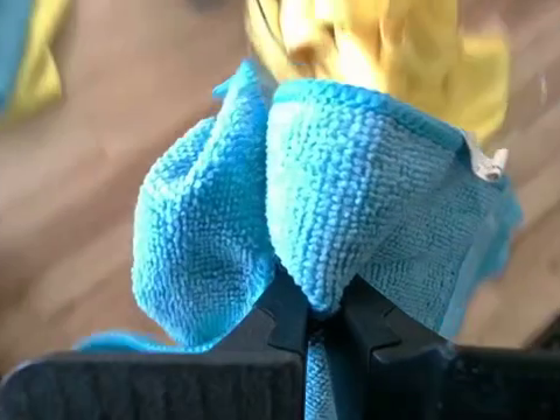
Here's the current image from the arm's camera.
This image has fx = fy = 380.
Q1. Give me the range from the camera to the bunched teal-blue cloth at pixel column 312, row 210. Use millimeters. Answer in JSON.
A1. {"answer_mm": 84}

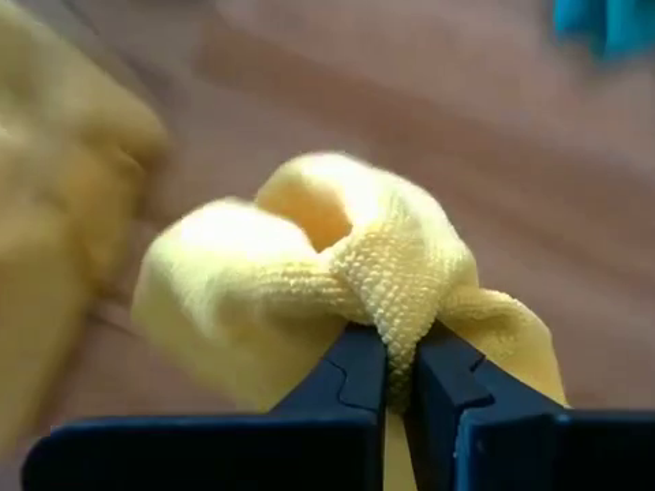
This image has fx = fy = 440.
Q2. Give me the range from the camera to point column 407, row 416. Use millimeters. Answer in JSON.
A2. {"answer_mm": 86}

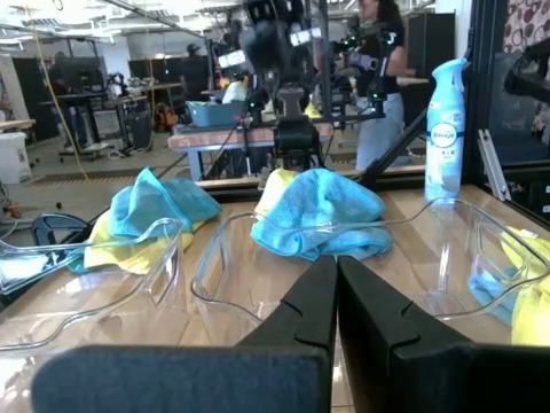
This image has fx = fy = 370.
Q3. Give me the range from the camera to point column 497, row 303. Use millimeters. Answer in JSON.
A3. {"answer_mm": 343}

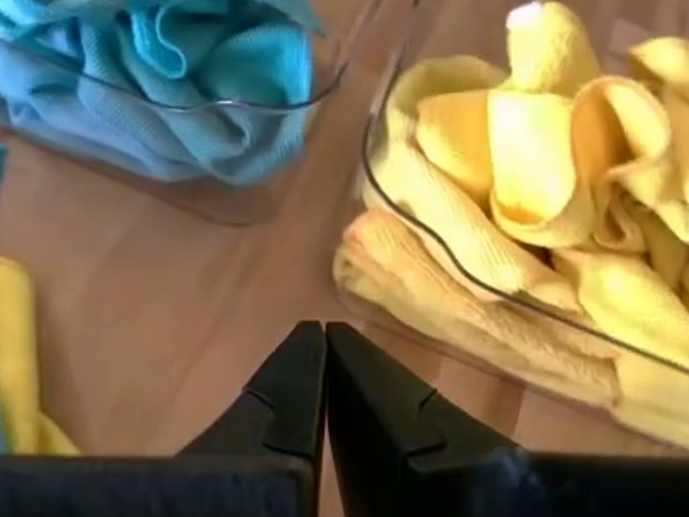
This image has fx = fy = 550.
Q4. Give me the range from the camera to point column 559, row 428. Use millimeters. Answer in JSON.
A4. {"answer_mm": 288}

